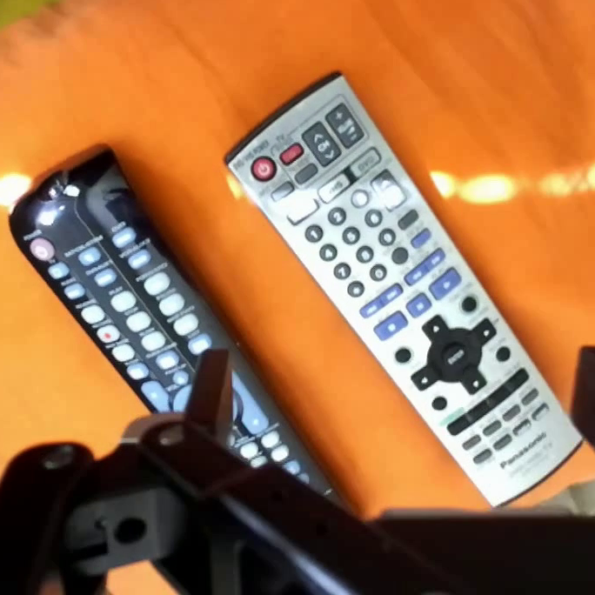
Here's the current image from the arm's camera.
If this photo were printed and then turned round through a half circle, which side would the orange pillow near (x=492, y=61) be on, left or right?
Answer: left
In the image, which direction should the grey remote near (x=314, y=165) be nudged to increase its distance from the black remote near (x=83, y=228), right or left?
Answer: right
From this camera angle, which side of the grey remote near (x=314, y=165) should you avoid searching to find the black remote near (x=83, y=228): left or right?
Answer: right
